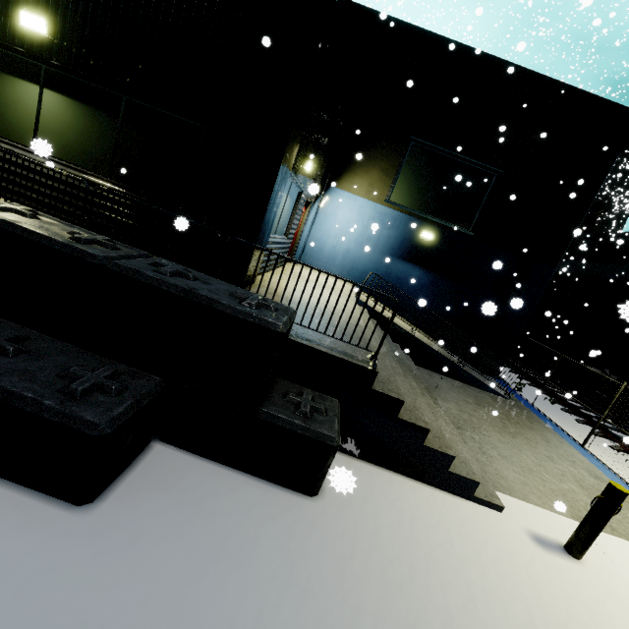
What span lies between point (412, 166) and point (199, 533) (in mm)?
13869

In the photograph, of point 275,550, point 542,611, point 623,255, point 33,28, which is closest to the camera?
point 275,550

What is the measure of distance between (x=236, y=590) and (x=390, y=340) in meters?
8.05

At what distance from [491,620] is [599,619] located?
1.57 metres

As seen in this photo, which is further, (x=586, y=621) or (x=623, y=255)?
(x=623, y=255)

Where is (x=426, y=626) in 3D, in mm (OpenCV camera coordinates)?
(966, 2703, 2725)

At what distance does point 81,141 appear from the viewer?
18.7 feet

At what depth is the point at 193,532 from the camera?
2781 mm

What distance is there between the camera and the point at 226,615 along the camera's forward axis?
2.31 m

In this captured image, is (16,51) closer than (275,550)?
No

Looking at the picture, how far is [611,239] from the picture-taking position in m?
16.2

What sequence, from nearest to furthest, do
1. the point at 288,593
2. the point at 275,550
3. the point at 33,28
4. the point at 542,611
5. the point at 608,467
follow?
the point at 288,593
the point at 275,550
the point at 542,611
the point at 33,28
the point at 608,467

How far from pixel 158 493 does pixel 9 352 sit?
189 centimetres

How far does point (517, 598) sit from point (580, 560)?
174cm

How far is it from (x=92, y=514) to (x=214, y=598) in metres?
1.21

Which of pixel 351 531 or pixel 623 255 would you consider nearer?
pixel 351 531

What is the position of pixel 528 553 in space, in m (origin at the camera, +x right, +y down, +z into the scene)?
(2.73, 3.06, 4.02)

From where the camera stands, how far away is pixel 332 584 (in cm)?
280

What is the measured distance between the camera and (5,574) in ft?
6.84

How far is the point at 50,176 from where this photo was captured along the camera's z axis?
575 centimetres

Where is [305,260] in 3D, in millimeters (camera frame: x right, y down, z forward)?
(-414, -2378, 13961)

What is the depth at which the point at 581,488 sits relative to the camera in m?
6.56

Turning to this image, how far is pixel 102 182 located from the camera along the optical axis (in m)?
5.71
